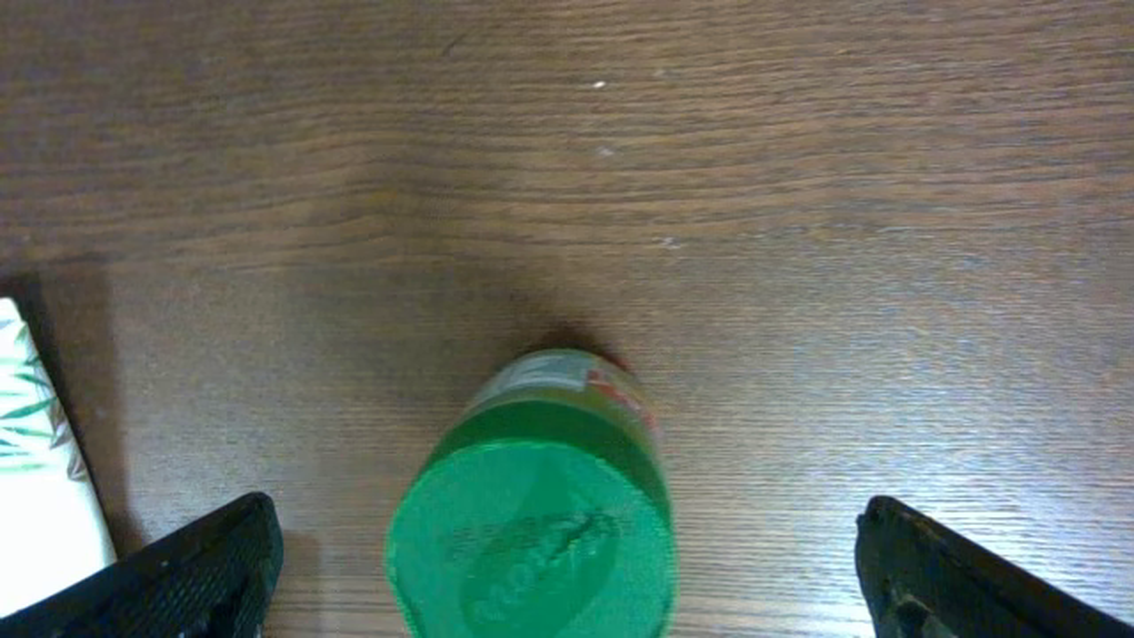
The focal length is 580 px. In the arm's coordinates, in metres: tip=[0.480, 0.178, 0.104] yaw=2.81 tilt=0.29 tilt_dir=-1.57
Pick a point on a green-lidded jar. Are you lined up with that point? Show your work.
Green-lidded jar: at (534, 557)
Where the gripper would land: (574, 463)
Gap right in the picture ≈ -0.008 m
Gap up in the picture ≈ -0.022 m
Picture right, in the arm's axes = (cos(yaw), sin(yaw)) = (cos(2.81), sin(2.81)) = (-0.946, 0.326)
Picture up, in the arm's axes = (-sin(yaw), cos(yaw)) = (-0.326, -0.946)
Move = gap right × picture right + gap up × picture up = -0.008 × (-0.946, 0.326) + (-0.022) × (-0.326, -0.946) = (0.015, 0.018) m
New position = tip + move = (0.480, 0.178) + (0.015, 0.018) = (0.495, 0.196) m
Length of the move = √(0.015² + 0.018²) = 0.023 m
Lined up (within 0.02 m)? 0.023 ≥ 0.02, so no
